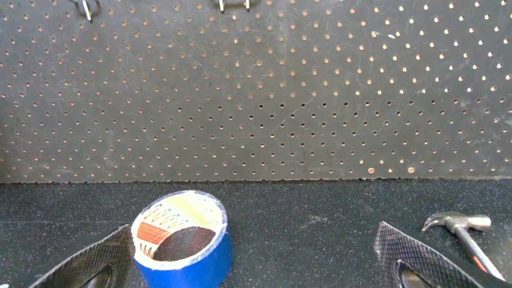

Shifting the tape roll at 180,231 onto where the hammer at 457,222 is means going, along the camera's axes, 29.0 cm to the right, 1.8 cm up and 3.3 cm back.
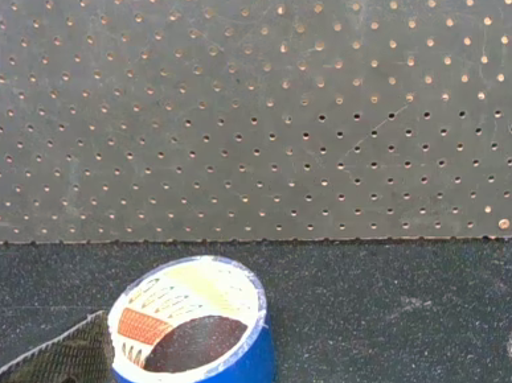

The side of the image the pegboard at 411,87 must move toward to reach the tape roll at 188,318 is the left.
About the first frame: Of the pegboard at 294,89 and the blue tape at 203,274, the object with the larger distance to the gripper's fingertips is the pegboard.
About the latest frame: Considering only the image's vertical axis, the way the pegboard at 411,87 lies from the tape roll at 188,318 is up.
